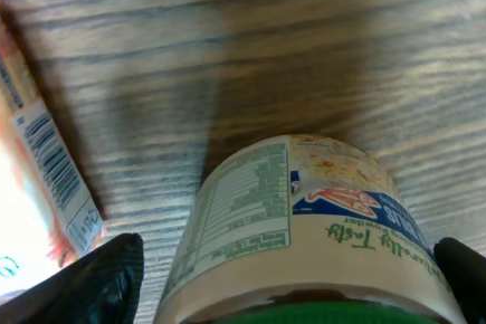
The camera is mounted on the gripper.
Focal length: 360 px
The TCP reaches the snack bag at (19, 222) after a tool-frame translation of 67 mm to the left, 11 mm up and 1 mm back.
